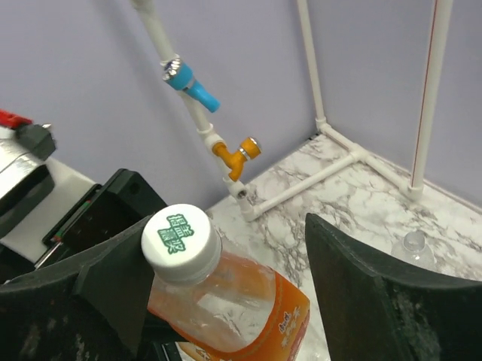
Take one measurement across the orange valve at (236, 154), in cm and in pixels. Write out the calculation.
True size ~ 7.2 cm
Opposite edges: (224, 163), (257, 141)
Size in pixels = sqrt((257 - 224)**2 + (163 - 141)**2) = 40 px
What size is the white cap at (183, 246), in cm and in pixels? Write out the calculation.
True size ~ 3.3 cm
Opposite edges: (159, 211), (204, 278)
Size in pixels = sqrt((204 - 159)**2 + (278 - 211)**2) = 81 px
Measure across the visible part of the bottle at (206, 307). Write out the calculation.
True size ~ 5.7 cm
Opposite edges: (183, 336), (248, 257)
Size in pixels = sqrt((248 - 183)**2 + (336 - 257)**2) = 102 px
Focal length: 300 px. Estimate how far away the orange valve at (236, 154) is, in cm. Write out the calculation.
Depth = focal length * true size / size in pixels = 300 * 7.2 / 40 = 54.0 cm
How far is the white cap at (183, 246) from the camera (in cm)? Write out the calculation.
Depth = focal length * true size / size in pixels = 300 * 3.3 / 81 = 12.2 cm
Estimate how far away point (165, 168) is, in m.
0.783
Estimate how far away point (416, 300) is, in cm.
5.1
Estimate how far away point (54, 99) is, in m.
0.574
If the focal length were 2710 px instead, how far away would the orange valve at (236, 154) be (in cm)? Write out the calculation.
Depth = focal length * true size / size in pixels = 2710 * 7.2 / 40 = 487.8 cm
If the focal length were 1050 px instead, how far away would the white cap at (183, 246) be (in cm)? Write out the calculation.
Depth = focal length * true size / size in pixels = 1050 * 3.3 / 81 = 42.8 cm
